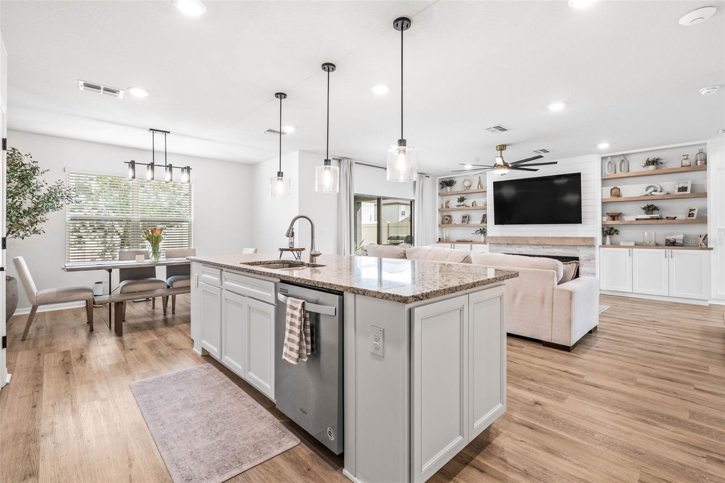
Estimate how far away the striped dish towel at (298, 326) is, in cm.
185.4
